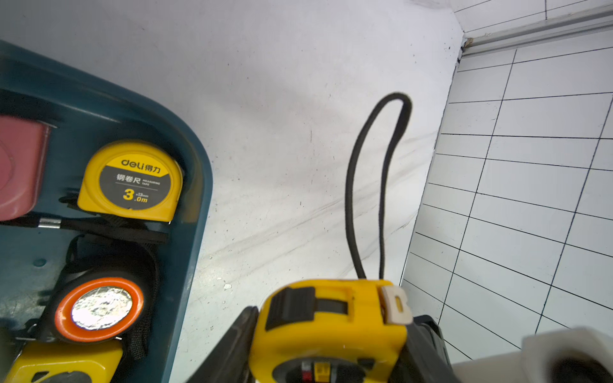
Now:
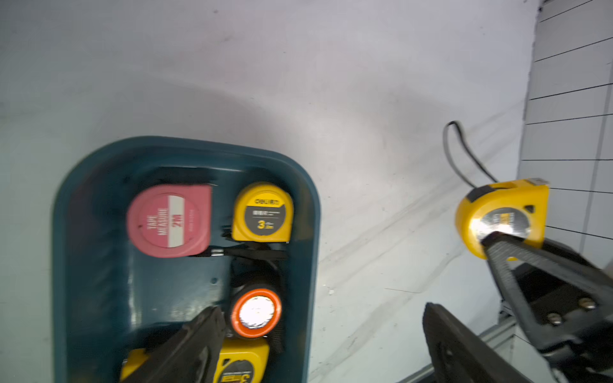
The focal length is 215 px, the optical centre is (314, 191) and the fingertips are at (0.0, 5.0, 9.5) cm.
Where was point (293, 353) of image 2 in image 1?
[154, 359]
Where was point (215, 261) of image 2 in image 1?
[47, 235]
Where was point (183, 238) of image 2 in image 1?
out of view
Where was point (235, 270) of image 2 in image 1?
[80, 251]
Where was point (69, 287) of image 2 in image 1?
out of view
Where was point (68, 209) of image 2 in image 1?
out of view
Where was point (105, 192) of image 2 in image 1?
out of view
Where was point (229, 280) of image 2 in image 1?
[65, 263]
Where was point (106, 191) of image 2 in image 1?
out of view
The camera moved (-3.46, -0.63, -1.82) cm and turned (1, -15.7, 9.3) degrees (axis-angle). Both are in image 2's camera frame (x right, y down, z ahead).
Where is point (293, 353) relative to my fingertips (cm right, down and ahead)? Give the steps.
Match in image 1: (154, 359)
Lens distortion: small
Corrected for the turn = (154, 359) rotated by (-1, 15.7, -9.3) degrees = (254, 359)
Shift in x = 254 - 293 = -39 px
Pixels from centre = 254 - 314 = -60 px
Depth = (focal length × move right - pixels from centre × move ahead) / shift = (215 × (-3.46) - (-60) × (-1.82)) / (-39) = (-743.9 - 109.2) / (-39) = -853.1 / (-39) = 21.9 cm
Right of the camera ≈ -2.2 cm
Down from the camera ≈ 15.4 cm
From the fingertips = (right, down, depth) - fingertips = (-2.2, 15.4, 21.9) - (0.0, 5.0, 9.5) = (-2.2, 10.4, 12.4) cm
Between the fingers? no
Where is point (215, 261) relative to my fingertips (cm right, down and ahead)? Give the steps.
Match in image 1: (47, 235)
Lens distortion: small
Corrected for the turn = (47, 235) rotated by (-1, 15.7, -9.3) degrees = (168, 257)
Shift in x = 168 - 215 = -47 px
Pixels from centre = 168 - 314 = -146 px
Depth = (focal length × move right - pixels from centre × move ahead) / shift = (215 × (-3.46) - (-146) × (-1.82)) / (-47) = (-743.9 - 265.72) / (-47) = -1009.62 / (-47) = 21.5 cm
Right of the camera ≈ -9.9 cm
Down from the camera ≈ 6.5 cm
From the fingertips = (right, down, depth) - fingertips = (-9.9, 6.5, 21.5) - (0.0, 5.0, 9.5) = (-9.9, 1.5, 12.0) cm
Between the fingers? no
